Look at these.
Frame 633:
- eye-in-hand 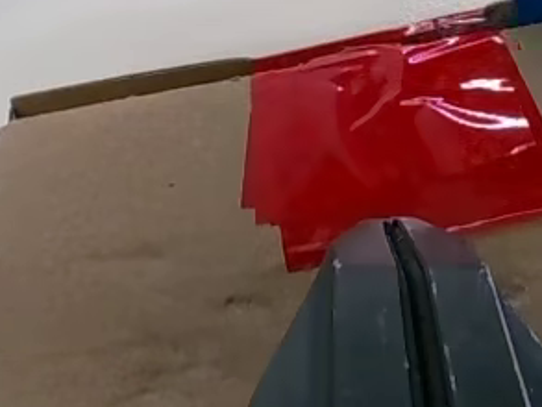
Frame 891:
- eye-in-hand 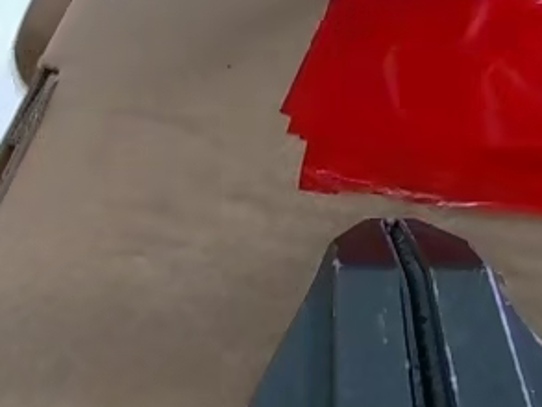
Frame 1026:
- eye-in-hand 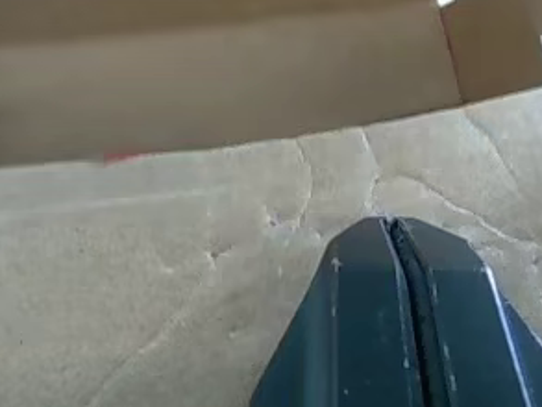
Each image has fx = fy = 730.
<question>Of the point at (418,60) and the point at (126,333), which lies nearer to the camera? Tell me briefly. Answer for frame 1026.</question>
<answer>The point at (126,333) is closer.</answer>
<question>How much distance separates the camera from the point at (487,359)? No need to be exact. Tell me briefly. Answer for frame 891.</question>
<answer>It's 6cm away.</answer>
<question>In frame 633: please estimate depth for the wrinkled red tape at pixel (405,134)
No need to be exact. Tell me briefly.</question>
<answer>Roughly 12cm.</answer>
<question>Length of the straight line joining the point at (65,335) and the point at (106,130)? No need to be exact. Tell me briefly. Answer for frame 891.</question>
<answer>About 4cm.</answer>
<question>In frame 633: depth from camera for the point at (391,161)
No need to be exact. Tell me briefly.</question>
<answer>The depth is 12cm.</answer>
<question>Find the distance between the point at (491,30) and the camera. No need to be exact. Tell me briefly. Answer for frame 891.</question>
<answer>Around 12cm.</answer>
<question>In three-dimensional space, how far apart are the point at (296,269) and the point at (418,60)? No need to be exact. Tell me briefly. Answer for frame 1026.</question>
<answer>About 21cm.</answer>
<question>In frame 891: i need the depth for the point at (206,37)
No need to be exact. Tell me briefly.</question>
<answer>13cm or so.</answer>
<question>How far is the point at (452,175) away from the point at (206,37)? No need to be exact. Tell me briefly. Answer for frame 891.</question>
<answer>Somewhere around 5cm.</answer>
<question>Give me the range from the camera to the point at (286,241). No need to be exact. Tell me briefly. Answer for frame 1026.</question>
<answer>It's roughly 11cm from the lens.</answer>
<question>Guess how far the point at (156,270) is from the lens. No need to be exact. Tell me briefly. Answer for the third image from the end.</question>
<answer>About 11cm from the camera.</answer>
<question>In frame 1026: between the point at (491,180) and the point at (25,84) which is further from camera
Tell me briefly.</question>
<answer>I'd go with the point at (25,84).</answer>
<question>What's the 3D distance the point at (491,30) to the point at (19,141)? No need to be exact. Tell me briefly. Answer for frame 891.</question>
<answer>roughly 8cm</answer>
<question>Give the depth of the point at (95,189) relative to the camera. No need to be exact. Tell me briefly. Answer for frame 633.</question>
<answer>13cm.</answer>
